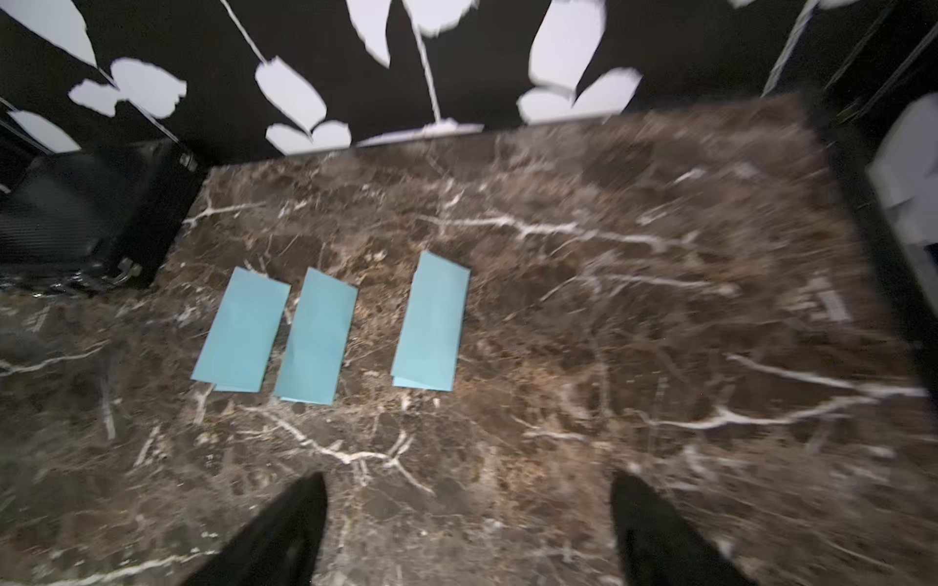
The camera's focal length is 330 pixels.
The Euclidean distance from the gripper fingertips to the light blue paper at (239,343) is 0.345 metres.
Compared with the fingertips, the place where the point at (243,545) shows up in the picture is lower.
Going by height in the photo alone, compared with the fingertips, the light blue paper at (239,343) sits higher.
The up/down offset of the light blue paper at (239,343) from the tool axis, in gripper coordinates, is 0.103 metres down.
